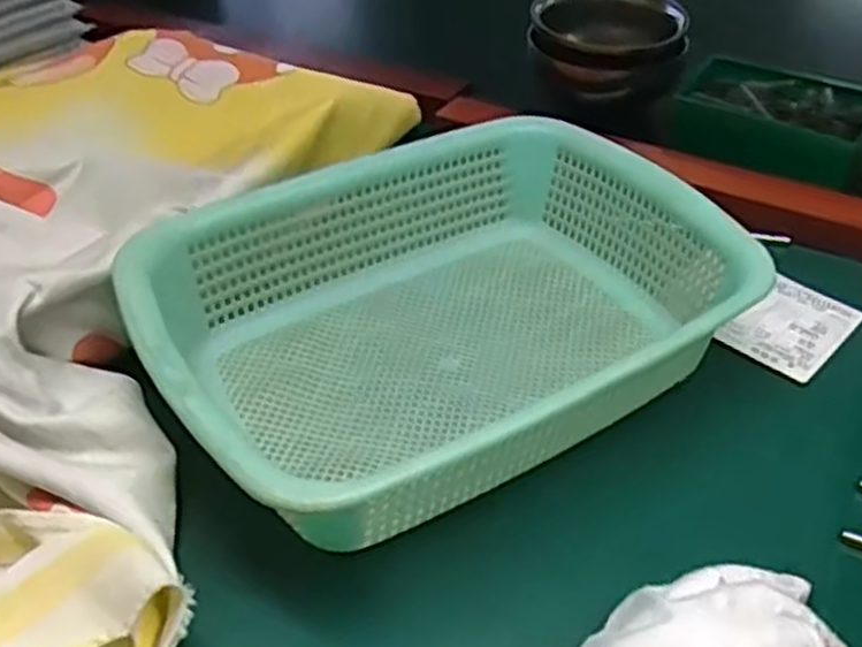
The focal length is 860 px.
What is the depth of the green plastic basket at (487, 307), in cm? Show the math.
Opposite edges: (188, 432), (686, 182)
Physical size ~ 29.9 cm
Size in the image = sqrt((686 - 188)**2 + (432 - 182)**2) = 557 px
Distance from the camera = focal length * physical size / size in the image = 860 * 29.9 / 557 = 46.2 cm
